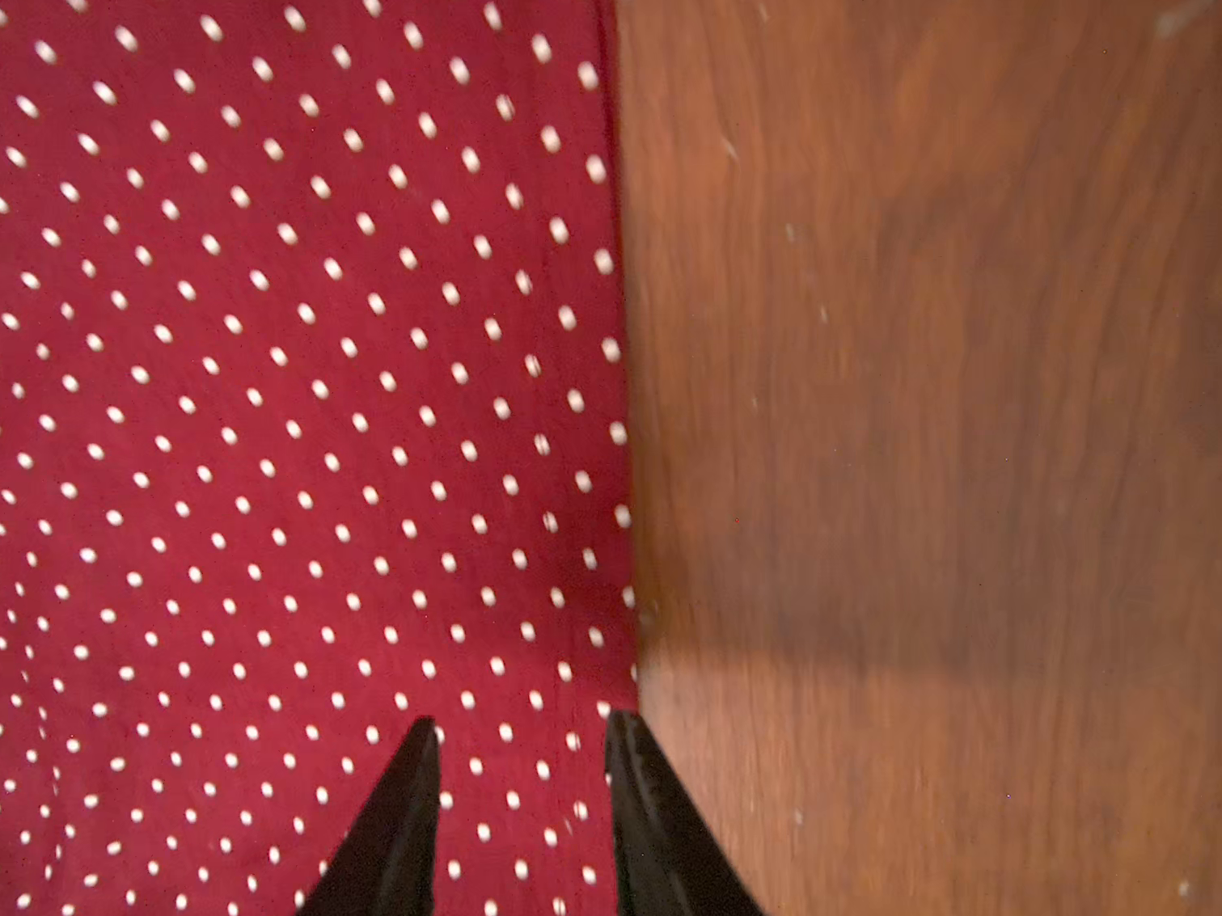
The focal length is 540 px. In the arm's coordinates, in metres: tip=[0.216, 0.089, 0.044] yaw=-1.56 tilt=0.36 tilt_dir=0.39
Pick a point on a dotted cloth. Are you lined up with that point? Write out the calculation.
Dotted cloth: at (202, 385)
Where the gripper would land: (567, 652)
Gap right in the picture ~ -0.091 m
Gap up in the picture ~ 0.058 m
Picture right, in the arm's axes = (cos(yaw), sin(yaw)) = (cos(-1.56), sin(-1.56)) = (0.011, -1.000)
Picture up, in the arm's axes = (-sin(yaw), cos(yaw)) = (1.000, 0.011)
Move = gap right * picture right + gap up * picture up = -0.091 * (0.011, -1.000) + 0.058 * (1.000, 0.011) = (0.057, 0.092) m
Target = tip + move = (0.216, 0.089) + (0.057, 0.092) = (0.273, 0.181) m
Distance to move = sqrt(0.057**2 + 0.092**2) = 0.108 m
Lined up (within 0.02 m)? 0.108 >= 0.02, so no
